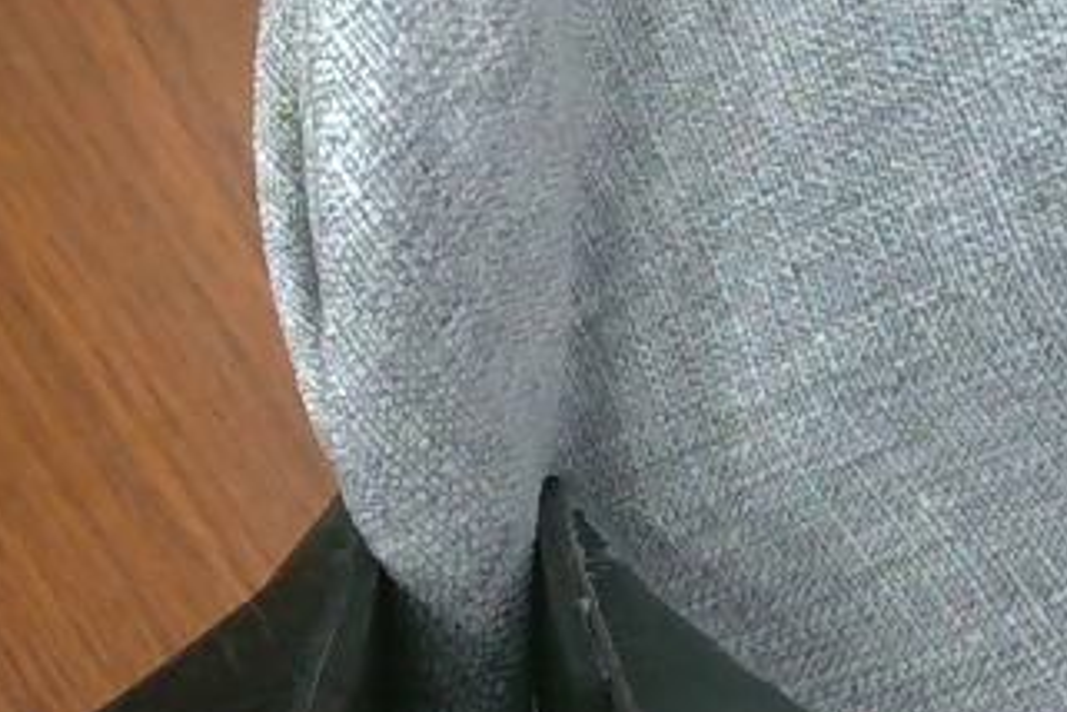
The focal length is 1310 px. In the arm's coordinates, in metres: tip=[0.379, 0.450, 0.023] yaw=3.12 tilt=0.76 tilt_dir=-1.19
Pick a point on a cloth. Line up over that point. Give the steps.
Cloth: at (892, 28)
Where the gripper would land: (472, 509)
Error right in the image: about 0.044 m
Error up in the image: about 0.054 m
Image right, in the arm's axes = (cos(yaw), sin(yaw)) = (cos(3.12), sin(3.12)) = (-1.000, 0.022)
Image up, in the arm's axes = (-sin(yaw), cos(yaw)) = (-0.022, -1.000)
Move = error right * image right + error up * image up = 0.044 * (-1.000, 0.022) + 0.054 * (-0.022, -1.000) = (-0.045, -0.053) m
Target = tip + move = (0.379, 0.450) + (-0.045, -0.053) = (0.334, 0.397) m
Distance to move = sqrt((-0.045)^2 + (-0.053)^2) = 0.070 m
Already lined up (within 0.02 m)? 0.070 >= 0.02, so no
